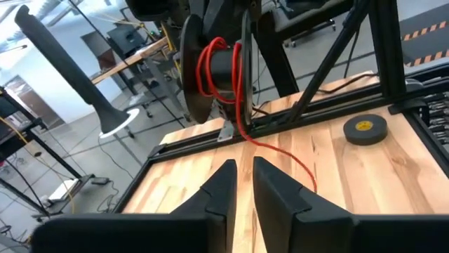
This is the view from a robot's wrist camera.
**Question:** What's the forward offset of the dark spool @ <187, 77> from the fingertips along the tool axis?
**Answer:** The approach depth from the fingertips to the dark spool @ <187, 77> is about 3.7cm.

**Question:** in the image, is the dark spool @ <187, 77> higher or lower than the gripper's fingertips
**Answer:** In the image, the dark spool @ <187, 77> appears higher than the gripper's fingertips.

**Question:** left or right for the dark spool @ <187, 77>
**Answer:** To reach the dark spool @ <187, 77>, the hand has to go left.

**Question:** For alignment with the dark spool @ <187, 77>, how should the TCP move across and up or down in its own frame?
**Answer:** Aligning the claw with the dark spool @ <187, 77> in the gripper frame takes 3.3cm left and 3.8cm up.

